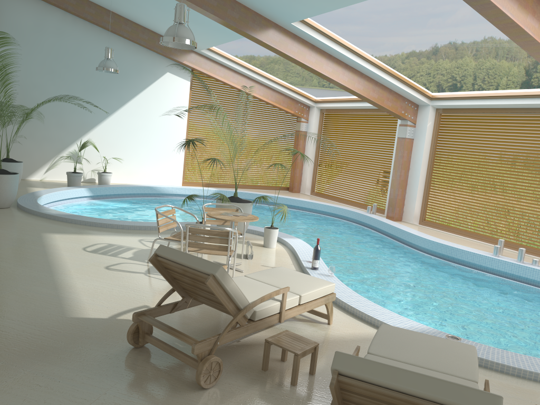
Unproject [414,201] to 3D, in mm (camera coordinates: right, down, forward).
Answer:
(3737, -20, 12117)

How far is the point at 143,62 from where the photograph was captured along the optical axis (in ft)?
44.8

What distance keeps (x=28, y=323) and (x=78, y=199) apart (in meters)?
8.27

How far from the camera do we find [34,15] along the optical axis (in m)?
12.1

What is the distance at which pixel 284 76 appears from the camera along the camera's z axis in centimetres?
2137

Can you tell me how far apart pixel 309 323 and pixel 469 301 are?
3.34m

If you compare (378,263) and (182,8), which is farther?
(378,263)

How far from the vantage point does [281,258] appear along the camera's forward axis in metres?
7.16

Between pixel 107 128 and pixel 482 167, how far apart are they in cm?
1006

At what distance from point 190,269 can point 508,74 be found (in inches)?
691

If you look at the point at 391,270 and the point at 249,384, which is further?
the point at 391,270

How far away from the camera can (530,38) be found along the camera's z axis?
6.06 metres

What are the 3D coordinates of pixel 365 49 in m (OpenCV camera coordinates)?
(4.18, -6.71, 20.55)

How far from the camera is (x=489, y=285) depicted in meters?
7.93

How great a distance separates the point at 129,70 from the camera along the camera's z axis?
13495 mm

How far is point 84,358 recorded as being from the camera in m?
3.53

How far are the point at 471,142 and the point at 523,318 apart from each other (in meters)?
5.87

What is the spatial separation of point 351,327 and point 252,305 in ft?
5.04

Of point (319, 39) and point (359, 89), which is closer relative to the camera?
point (319, 39)

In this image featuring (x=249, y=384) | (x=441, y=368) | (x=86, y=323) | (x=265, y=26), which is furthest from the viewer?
(x=265, y=26)

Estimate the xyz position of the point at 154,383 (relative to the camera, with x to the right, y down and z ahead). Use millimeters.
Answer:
(-814, 1274, 3290)

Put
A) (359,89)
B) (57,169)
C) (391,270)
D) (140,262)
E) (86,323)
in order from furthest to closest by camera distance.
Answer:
(57,169), (359,89), (391,270), (140,262), (86,323)

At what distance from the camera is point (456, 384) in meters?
1.93
